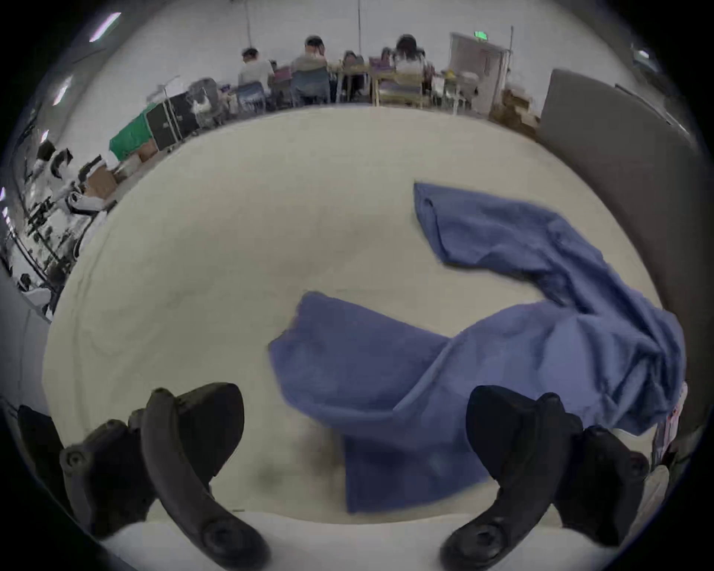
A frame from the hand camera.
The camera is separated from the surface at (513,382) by 0.11 m.
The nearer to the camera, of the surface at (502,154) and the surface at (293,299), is the surface at (293,299).
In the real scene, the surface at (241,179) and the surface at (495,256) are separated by 0.43 m, point to point.
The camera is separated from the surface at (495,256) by 0.20 m.
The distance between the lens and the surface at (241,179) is 0.33 m.
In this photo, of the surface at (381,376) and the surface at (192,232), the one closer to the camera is the surface at (381,376).
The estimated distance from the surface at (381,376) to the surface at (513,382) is 0.10 m.
